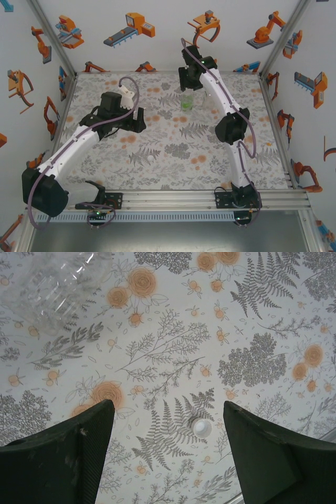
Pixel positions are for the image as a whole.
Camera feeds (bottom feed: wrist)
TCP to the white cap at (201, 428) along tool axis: 2.6 in
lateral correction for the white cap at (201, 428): right
